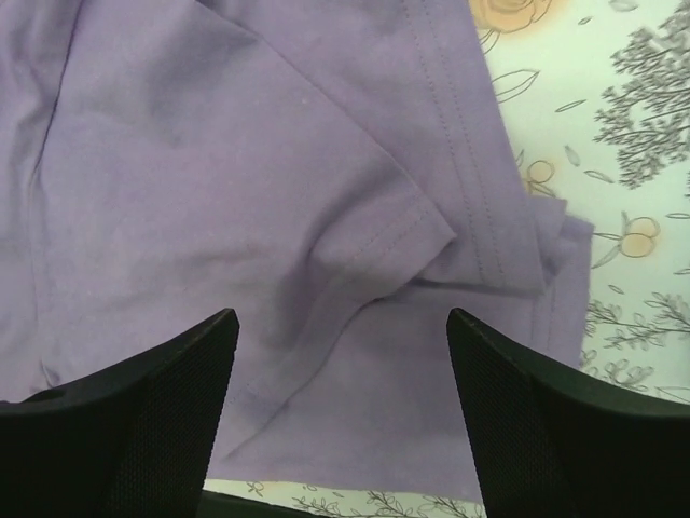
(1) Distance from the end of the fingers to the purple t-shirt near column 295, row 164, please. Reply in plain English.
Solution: Approximately 2.6 inches.
